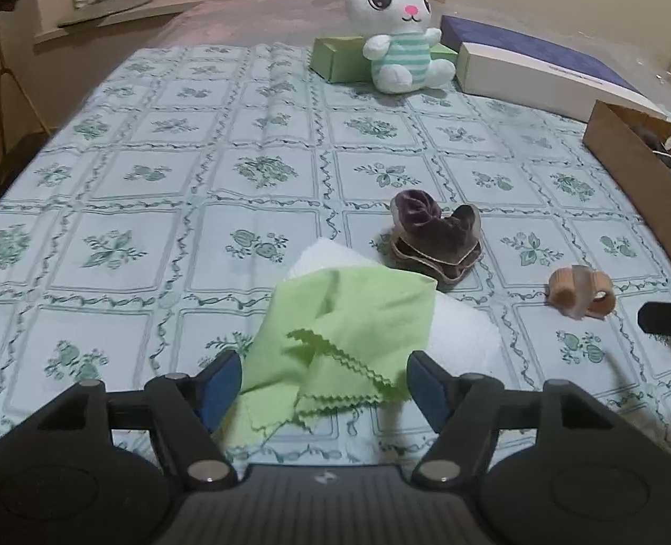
Operator: How far away does the tan toe separator seen at (581,292) sit from the point where this was shot? No need to be exact.
Robot: Its depth is about 22 cm.
Operator: Estimate depth: the white rolled towel seen at (463,334). No need to be exact.
Robot: Close to 18 cm.
Operator: Straight-line distance, the green cloth seen at (336,339) to the purple scrunchie seen at (436,242)? No need to be exact.
Robot: Estimated: 9 cm.
Operator: Along the camera's viewing axis, how much farther is the surface at (646,200) than the green cloth seen at (336,339)? No need to be exact.
Robot: Something like 15 cm.
Operator: Of the two, the purple scrunchie seen at (436,242) and the white plush bunny seen at (397,28), which is closest to the camera?
Robot: That's the purple scrunchie.
Operator: does the surface at (31,281) sit closer to the lens than the green box seen at (336,57) does
(yes/no)
Robot: Yes
Operator: What depth would a depth sensor at the camera report for the surface at (34,134)? No need to be exact.
Robot: Depth: 118 cm.
